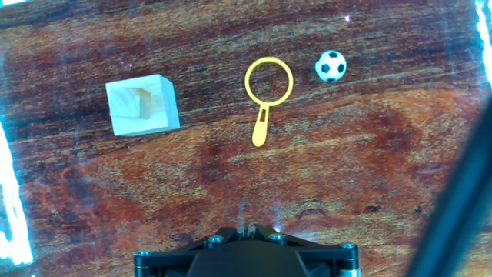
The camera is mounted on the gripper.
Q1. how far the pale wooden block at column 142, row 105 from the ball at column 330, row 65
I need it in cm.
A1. 20.7 cm

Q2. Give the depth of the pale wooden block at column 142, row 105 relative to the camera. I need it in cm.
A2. 34.8 cm

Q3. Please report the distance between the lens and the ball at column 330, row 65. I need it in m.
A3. 0.387 m

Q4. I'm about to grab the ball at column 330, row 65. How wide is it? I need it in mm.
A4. 35 mm

